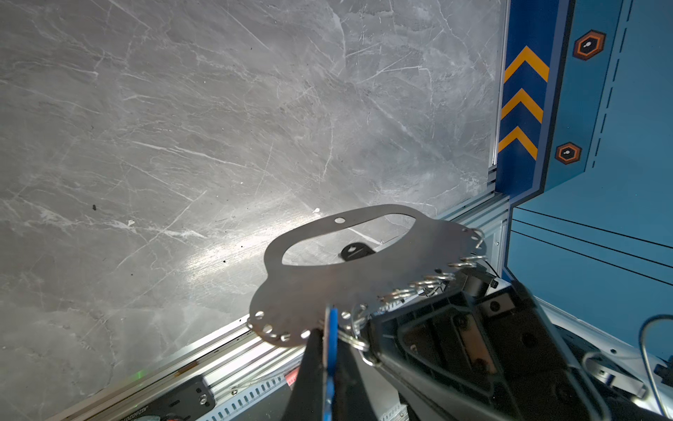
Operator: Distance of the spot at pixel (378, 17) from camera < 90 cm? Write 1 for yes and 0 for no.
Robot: 1
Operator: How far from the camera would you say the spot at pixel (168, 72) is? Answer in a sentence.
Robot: The camera is 26.8 cm from the spot at pixel (168, 72).
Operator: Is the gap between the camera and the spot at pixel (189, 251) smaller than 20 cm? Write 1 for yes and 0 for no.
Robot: 0
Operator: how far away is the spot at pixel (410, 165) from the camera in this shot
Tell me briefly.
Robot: Roughly 47.0 cm.
